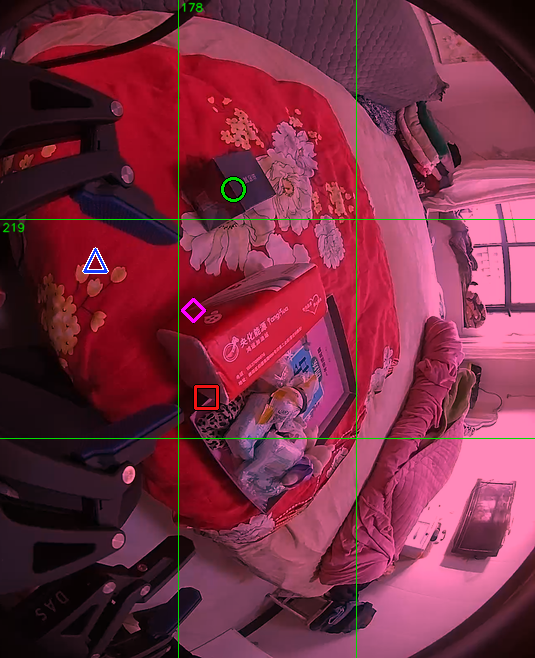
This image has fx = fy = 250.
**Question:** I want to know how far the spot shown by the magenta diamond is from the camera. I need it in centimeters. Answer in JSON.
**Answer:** {"estimate_cm": 26.6}

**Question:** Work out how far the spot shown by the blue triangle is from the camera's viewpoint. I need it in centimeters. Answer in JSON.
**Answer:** {"estimate_cm": 21.2}

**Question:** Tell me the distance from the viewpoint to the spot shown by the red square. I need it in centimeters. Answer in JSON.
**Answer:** {"estimate_cm": 25.9}

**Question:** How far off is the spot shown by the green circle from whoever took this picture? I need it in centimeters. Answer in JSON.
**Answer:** {"estimate_cm": 24.9}

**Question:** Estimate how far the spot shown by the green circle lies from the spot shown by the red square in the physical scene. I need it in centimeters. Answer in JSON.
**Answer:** {"estimate_cm": 22.7}

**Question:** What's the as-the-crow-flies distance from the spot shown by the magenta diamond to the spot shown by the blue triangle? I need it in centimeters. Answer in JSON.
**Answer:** {"estimate_cm": 11.8}

